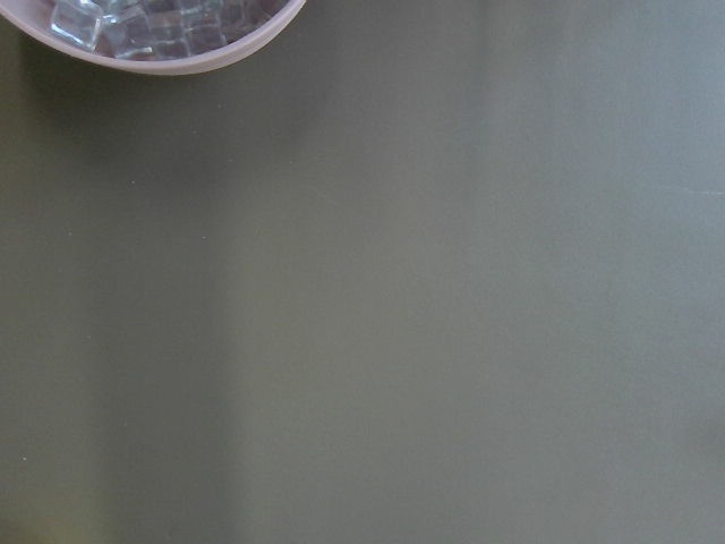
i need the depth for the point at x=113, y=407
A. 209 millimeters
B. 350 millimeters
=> B. 350 millimeters
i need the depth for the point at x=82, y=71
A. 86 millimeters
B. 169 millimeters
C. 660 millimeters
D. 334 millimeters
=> D. 334 millimeters
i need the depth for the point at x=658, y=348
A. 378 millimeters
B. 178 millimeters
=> A. 378 millimeters
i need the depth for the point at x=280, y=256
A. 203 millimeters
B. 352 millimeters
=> B. 352 millimeters
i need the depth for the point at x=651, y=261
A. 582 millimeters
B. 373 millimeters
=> B. 373 millimeters
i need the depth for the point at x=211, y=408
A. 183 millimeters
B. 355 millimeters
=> B. 355 millimeters
